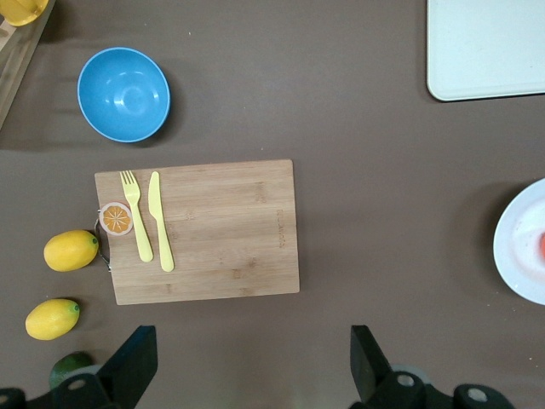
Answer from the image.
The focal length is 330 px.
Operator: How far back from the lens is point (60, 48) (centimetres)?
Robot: 51.9 centimetres
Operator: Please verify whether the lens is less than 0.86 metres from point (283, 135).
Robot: yes
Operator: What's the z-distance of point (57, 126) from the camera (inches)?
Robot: 21.3 inches
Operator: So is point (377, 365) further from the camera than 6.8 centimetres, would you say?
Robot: yes
